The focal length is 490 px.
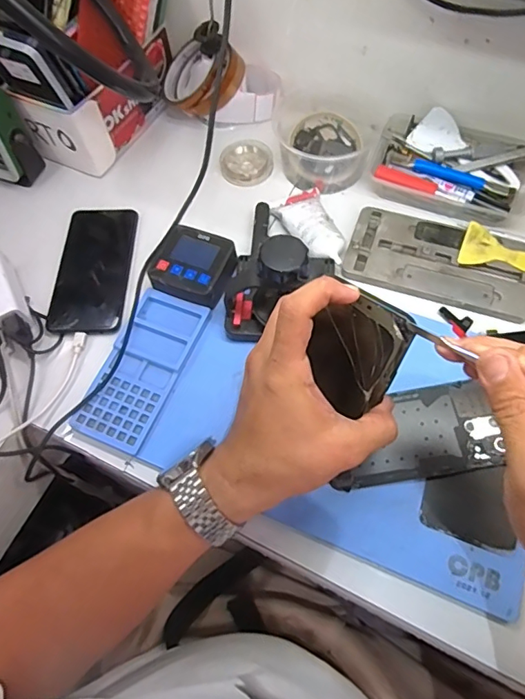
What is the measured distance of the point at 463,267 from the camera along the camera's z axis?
48.4cm

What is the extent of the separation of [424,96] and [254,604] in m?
0.560

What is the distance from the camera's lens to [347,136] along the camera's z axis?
0.560 meters

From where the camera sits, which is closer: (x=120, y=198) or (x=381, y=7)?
(x=381, y=7)

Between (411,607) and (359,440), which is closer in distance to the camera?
(359,440)

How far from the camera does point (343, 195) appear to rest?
1.797 feet

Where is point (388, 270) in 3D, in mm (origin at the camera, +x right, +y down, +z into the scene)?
(124, -80, 485)

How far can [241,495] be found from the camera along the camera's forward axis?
0.322 metres

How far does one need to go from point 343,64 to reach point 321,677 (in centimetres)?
59.1

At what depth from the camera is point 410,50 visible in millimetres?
507

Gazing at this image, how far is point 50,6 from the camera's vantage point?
0.542 m

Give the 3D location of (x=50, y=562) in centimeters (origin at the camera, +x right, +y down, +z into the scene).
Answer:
(-14.5, 14.4, 34.8)

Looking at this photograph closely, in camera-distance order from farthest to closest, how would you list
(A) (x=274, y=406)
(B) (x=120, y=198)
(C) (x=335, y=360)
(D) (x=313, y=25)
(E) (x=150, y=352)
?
(B) (x=120, y=198) → (D) (x=313, y=25) → (E) (x=150, y=352) → (C) (x=335, y=360) → (A) (x=274, y=406)

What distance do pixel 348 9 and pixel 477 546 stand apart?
52.0 centimetres

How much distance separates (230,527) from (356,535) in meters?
0.115

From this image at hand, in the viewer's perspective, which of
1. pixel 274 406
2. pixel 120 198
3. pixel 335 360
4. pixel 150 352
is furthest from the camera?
pixel 120 198

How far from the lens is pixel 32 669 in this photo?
31.3cm

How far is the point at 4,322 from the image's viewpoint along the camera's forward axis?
45.9 cm

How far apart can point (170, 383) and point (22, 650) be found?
0.215m

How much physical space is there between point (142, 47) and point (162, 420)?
41.0cm

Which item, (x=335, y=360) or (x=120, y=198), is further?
(x=120, y=198)

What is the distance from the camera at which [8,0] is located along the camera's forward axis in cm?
36.2

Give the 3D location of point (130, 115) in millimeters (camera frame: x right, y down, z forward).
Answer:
(-157, -280, 569)
